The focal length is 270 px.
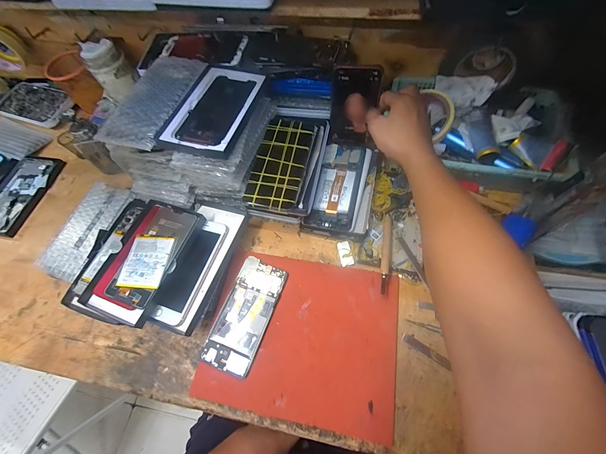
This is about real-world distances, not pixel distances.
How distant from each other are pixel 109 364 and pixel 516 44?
2.390 ft

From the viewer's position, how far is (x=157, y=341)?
38.0 cm

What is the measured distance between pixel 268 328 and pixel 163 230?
0.218 metres

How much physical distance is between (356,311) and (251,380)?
164mm

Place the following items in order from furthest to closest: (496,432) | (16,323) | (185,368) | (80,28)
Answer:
(80,28), (16,323), (185,368), (496,432)

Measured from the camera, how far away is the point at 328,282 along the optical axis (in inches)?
15.77

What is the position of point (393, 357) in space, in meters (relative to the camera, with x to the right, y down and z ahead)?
(0.118, 0.171, 0.350)

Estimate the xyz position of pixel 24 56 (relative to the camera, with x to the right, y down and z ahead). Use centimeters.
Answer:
(-58.7, -36.0, 56.3)

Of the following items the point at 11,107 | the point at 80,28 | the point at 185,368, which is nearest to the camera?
the point at 185,368

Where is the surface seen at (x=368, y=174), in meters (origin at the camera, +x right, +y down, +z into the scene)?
(0.109, -0.089, 0.450)

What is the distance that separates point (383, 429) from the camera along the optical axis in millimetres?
315

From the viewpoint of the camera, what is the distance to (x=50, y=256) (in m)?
0.424

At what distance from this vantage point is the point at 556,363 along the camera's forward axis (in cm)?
16.2

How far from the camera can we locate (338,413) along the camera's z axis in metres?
0.324

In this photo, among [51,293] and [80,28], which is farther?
[80,28]

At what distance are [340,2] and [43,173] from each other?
0.635m

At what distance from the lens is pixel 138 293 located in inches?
14.54

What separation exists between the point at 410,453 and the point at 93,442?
1068 mm

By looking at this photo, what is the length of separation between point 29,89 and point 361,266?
82.2cm

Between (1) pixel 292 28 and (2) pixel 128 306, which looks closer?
(2) pixel 128 306

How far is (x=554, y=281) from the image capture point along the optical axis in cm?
44.3

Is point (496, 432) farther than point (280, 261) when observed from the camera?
No

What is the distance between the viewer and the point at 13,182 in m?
0.527
